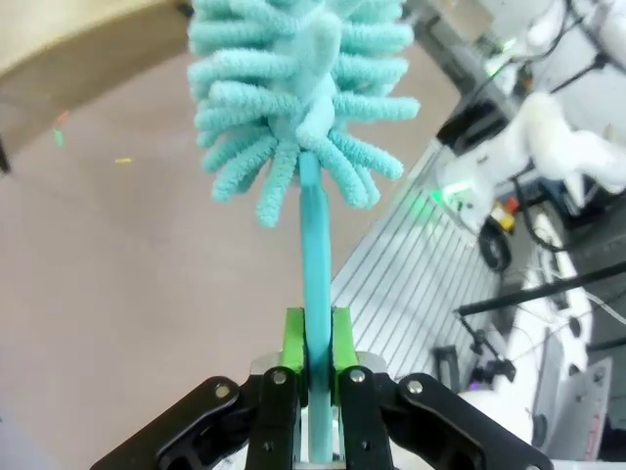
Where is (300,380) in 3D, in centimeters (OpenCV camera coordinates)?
(-0.4, 4.5, 10.9)

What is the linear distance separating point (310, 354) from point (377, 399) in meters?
0.04

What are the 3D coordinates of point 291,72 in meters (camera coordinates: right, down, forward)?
(-0.007, -0.050, 0.099)

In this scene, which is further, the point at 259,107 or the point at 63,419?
the point at 63,419

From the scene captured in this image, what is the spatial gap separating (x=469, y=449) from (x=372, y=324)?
2.063 ft

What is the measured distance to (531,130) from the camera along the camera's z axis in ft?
2.33

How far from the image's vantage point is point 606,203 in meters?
1.85

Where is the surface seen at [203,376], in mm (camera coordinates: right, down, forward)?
(-126, 155, 372)

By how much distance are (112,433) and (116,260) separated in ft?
0.64

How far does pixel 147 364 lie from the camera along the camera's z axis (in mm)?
343

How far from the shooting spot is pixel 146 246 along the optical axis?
38.2cm

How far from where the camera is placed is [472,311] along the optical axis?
2.130ft

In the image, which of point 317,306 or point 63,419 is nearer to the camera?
point 317,306

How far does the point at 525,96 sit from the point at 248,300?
2107mm

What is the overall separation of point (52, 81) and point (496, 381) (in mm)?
1027

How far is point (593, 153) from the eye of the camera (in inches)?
25.67

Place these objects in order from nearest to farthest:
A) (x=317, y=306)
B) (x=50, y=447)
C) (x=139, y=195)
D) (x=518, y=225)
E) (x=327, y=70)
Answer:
(x=327, y=70) → (x=317, y=306) → (x=50, y=447) → (x=139, y=195) → (x=518, y=225)

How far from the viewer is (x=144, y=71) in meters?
0.44

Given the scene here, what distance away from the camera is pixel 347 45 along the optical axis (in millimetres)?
110

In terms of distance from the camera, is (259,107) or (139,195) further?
(139,195)

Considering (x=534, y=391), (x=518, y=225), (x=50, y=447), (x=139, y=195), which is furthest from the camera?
(x=518, y=225)

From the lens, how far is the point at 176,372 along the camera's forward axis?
35.8 centimetres

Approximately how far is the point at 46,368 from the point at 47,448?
0.09 metres
